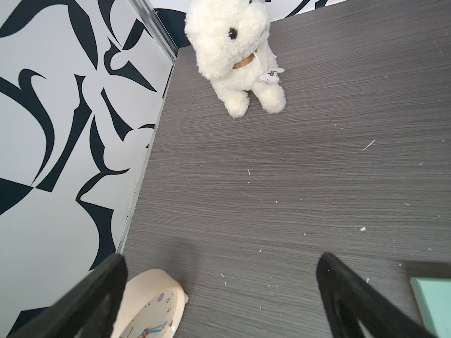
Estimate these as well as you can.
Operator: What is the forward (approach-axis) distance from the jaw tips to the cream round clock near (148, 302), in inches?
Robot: 2.9 in.
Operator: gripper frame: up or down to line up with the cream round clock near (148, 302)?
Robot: Down.
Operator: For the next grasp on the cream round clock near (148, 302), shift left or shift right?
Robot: Left.
